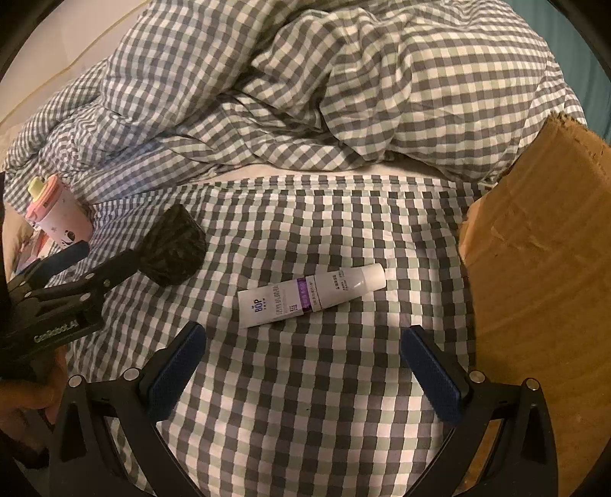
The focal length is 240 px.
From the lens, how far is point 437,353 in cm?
7.8

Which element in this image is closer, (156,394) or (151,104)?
(156,394)

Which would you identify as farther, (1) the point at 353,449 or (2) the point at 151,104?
(2) the point at 151,104

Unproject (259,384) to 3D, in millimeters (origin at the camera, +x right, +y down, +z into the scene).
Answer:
(-32, 90, 147)

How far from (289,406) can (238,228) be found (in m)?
0.168

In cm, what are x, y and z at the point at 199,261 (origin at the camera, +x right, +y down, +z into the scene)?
(-10.1, 0.5, 20.8)

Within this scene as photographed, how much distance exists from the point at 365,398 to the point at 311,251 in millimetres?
125

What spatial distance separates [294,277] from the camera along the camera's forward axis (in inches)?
7.48

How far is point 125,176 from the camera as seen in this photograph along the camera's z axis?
27.0cm

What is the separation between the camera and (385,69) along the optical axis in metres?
0.139

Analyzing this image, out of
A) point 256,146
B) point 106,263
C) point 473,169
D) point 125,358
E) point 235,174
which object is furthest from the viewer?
point 235,174

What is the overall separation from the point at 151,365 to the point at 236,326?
4.24 inches

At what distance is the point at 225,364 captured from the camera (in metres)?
0.158

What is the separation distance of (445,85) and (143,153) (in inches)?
15.19

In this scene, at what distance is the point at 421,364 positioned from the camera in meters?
0.085

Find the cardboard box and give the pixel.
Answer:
[535,245]

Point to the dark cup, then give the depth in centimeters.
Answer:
[174, 249], 18.0 centimeters

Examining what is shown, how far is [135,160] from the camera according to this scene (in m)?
0.265

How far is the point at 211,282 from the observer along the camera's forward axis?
0.198m
